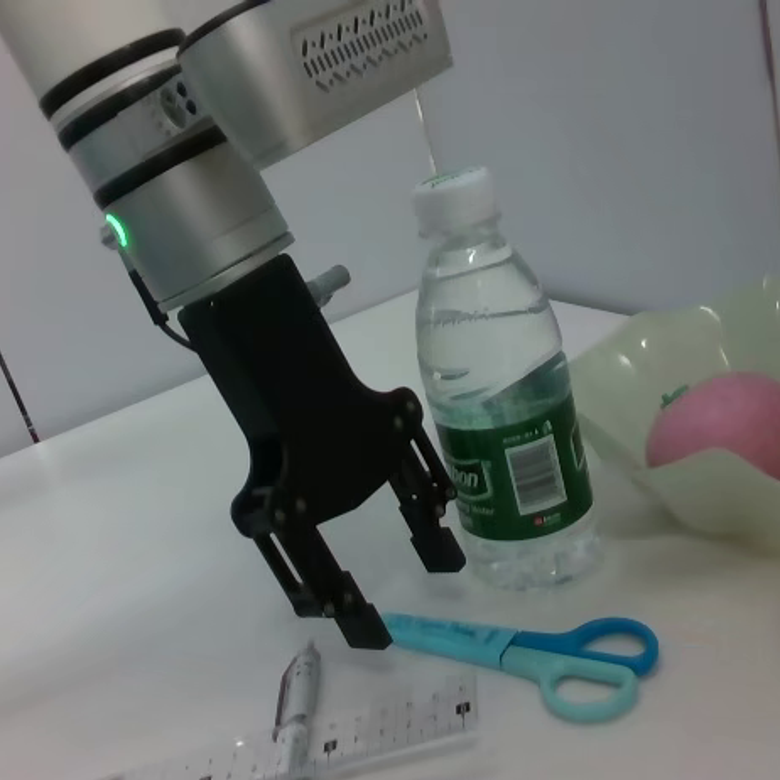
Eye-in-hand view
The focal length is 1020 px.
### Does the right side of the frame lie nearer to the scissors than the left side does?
yes

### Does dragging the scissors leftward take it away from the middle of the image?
no

